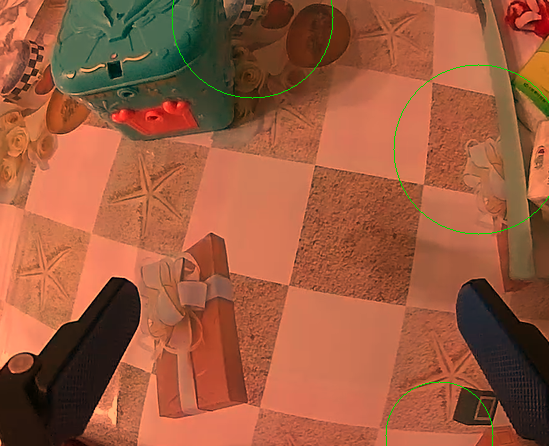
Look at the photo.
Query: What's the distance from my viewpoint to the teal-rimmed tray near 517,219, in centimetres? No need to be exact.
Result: 17 cm.
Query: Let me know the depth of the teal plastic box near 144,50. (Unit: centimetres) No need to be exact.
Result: 14 cm.
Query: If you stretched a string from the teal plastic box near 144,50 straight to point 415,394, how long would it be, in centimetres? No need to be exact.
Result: 21 cm.
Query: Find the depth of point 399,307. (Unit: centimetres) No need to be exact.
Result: 19 cm.
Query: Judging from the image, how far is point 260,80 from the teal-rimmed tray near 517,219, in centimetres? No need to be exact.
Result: 17 cm.
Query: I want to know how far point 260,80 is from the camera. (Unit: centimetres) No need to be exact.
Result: 22 cm.
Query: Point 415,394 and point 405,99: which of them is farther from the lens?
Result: Point 405,99.
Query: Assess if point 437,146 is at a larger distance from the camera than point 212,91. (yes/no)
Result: Yes.
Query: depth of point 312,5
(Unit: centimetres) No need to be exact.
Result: 23 cm.
